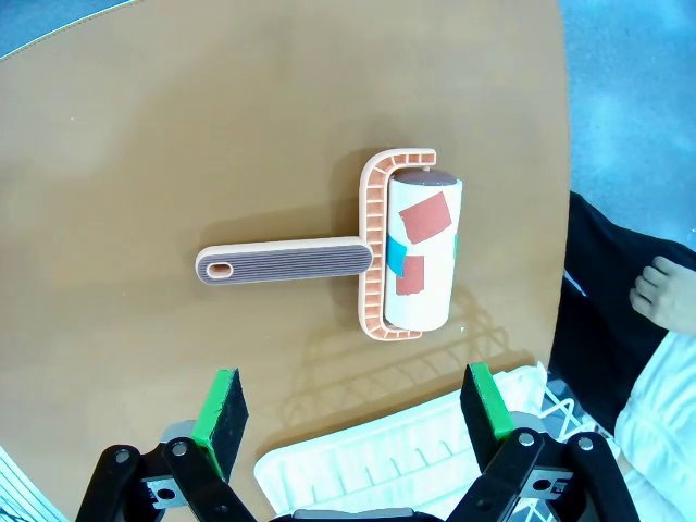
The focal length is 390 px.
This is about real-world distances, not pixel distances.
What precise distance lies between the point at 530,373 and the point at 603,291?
414mm

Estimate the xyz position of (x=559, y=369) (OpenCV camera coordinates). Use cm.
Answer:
(46.3, 22.4, 75.7)

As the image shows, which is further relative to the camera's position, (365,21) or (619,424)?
(619,424)

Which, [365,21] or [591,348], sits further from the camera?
[591,348]

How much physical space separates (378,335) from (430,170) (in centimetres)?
12.4

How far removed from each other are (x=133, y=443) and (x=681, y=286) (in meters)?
0.642

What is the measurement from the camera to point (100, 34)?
6.87 inches

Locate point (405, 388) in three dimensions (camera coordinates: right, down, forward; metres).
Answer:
(0.052, 0.111, 0.344)

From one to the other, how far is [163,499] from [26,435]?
1.039 ft

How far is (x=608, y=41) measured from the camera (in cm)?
107.8

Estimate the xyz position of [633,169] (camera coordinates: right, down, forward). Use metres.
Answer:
(1.232, -0.422, 1.347)

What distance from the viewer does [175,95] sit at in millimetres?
205

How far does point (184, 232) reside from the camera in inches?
9.40

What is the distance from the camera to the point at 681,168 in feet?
4.724

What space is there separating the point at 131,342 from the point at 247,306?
0.306 ft

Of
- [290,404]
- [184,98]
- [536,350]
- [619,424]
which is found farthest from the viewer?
[619,424]

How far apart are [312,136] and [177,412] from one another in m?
0.239

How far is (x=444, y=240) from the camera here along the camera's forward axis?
243mm

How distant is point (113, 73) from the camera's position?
18.8cm

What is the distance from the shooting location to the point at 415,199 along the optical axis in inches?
9.12

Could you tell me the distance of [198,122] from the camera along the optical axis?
0.707 ft

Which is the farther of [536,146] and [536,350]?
[536,350]

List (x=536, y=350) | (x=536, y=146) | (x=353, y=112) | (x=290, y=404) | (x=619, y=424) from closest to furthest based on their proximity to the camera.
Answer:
(x=353, y=112) → (x=536, y=146) → (x=290, y=404) → (x=536, y=350) → (x=619, y=424)
